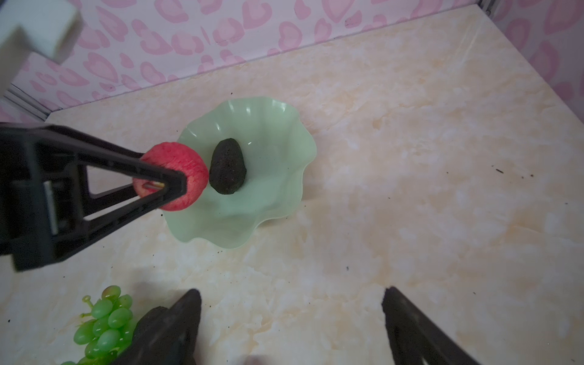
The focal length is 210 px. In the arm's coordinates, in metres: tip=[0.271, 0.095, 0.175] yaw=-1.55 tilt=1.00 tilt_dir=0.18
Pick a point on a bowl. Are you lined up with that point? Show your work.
Bowl: at (277, 148)
Going straight down, the gripper lands at: (322, 303)
Gap right in the picture ~ -0.055 m
Gap up in the picture ~ 0.207 m
Picture right, in the arm's axes = (cos(yaw), sin(yaw)) = (cos(-1.55), sin(-1.55)) = (0.021, -1.000)
Picture up, in the arm's axes = (-sin(yaw), cos(yaw)) = (1.000, 0.021)
Move = gap right * picture right + gap up * picture up = -0.055 * (0.021, -1.000) + 0.207 * (1.000, 0.021) = (0.206, 0.059) m
New position = tip + move = (0.271, 0.095) + (0.206, 0.059) = (0.477, 0.154) m
Distance to move = sqrt(0.206**2 + 0.059**2) = 0.214 m
Lined up (within 0.02 m)? 0.214 >= 0.02, so no
